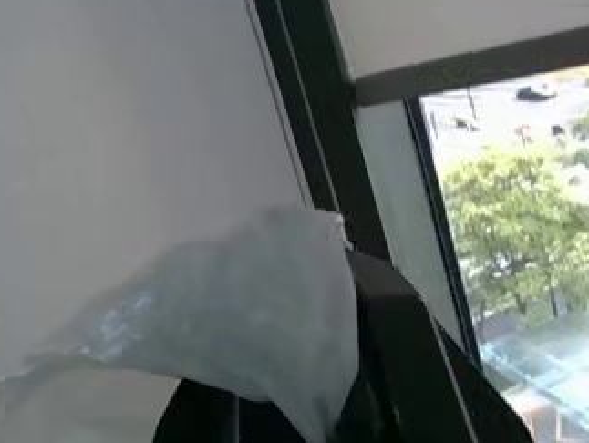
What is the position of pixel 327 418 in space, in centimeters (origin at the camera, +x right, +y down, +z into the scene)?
(0.3, 1.8, 6.7)

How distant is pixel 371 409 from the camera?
66 millimetres

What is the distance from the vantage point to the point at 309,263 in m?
0.07

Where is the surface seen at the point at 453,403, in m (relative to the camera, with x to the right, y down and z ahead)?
(0.014, 0.016, 0.066)

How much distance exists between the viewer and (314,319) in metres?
0.07

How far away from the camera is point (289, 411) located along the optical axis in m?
0.07

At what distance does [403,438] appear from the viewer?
6.2 centimetres

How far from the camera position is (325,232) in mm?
77

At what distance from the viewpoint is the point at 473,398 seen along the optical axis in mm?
68

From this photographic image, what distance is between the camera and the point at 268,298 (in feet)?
0.23

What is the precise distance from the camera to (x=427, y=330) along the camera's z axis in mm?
71
